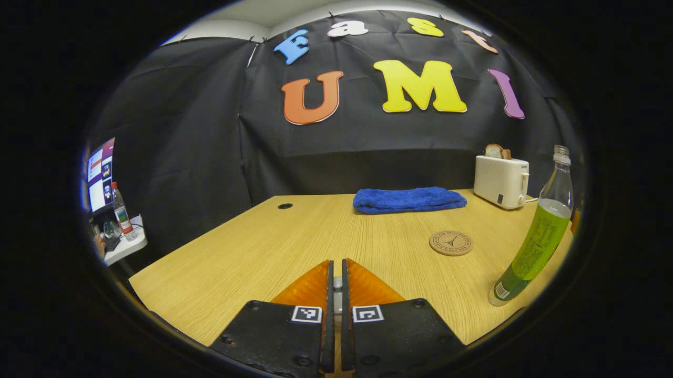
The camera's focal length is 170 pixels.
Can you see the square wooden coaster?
No
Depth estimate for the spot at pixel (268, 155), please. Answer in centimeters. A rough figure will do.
73
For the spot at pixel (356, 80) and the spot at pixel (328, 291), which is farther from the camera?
spot at pixel (356, 80)
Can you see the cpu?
No
